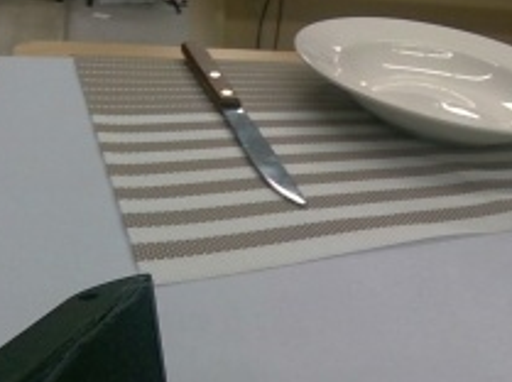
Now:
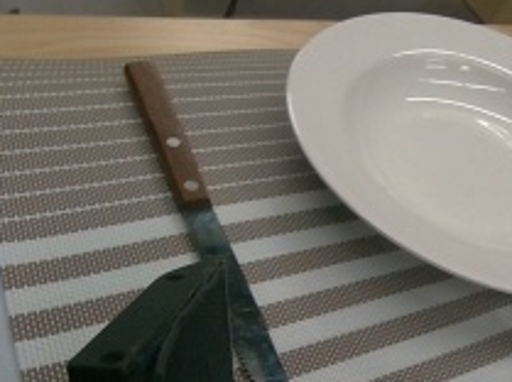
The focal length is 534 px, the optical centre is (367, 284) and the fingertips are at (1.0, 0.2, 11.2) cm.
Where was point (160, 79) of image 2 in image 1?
[207, 50]
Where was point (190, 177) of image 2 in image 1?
[225, 88]
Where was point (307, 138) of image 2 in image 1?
[312, 61]
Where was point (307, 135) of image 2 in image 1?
[312, 60]
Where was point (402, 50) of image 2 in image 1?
[380, 38]
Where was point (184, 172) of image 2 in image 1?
[222, 86]
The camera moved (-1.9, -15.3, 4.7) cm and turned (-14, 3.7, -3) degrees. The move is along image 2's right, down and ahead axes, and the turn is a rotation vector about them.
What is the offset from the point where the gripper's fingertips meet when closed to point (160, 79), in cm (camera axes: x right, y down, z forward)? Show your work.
In image 1: (207, 50)
Lens distortion: small
Corrected for the turn = (207, 50) rotated by (14, -3.7, 3) degrees = (158, -148)
Parallax in y = -148 - 79 = -227 px
Pixels from centre = -148 - 284 = -432 px
Depth = (focal length × move down - pixels from centre × move ahead) / parallax = (534 × (-15.3) - (-432) × 4.7) / (-227) = (-8170.2 - (-2030.4)) / (-227) = -6139.8 / (-227) = 27.0 cm
Right of the camera ≈ -10.6 cm
Down from the camera ≈ -10.5 cm
Offset = (right, down, depth) - fingertips = (-10.6, -10.5, 27.0) - (1.0, 0.2, 11.2) = (-11.6, -10.7, 15.8) cm
Would the fingertips close on that exact spot? no
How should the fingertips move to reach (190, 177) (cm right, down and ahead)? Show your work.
In image 1: (225, 88)
Lens distortion: small
Corrected for the turn = (225, 88) rotated by (14, -3.7, 3) degrees = (181, -95)
Parallax in y = -95 - 177 = -272 px
Pixels from centre = -95 - 284 = -379 px
Depth = (focal length × move down - pixels from centre × move ahead) / parallax = (534 × (-15.3) - (-379) × 4.7) / (-272) = (-8170.2 - (-1781.3)) / (-272) = -6388.9 / (-272) = 23.5 cm
Right of the camera = (x - centre x) × depth / focal length = (190 - 367) × 23.5 / 534 = -7.8 cm
Down from the camera = (y - centre y) × depth / focal length = (177 - 284) × 23.5 / 534 = -4.7 cm
Offset = (right, down, depth) - fingertips = (-7.8, -4.7, 23.5) - (1.0, 0.2, 11.2) = (-8.8, -4.9, 12.3) cm
Would the fingertips close on that exact spot? no
